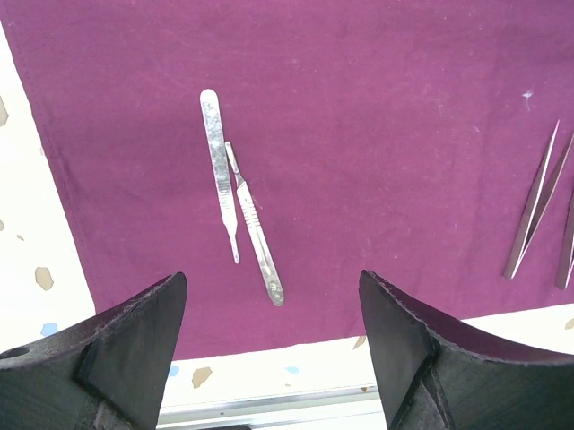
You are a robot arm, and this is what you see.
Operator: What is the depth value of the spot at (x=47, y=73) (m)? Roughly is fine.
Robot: The depth is 0.21 m.
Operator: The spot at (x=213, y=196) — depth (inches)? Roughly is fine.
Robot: About 10 in.
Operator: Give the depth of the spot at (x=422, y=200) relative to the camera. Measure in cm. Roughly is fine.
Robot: The camera is 27 cm from the spot at (x=422, y=200).
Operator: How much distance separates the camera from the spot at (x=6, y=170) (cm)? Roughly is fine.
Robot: I'd say 22 cm.
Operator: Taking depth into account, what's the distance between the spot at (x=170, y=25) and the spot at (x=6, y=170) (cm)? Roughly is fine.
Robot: approx 14 cm
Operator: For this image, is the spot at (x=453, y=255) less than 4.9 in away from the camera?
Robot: Nope.
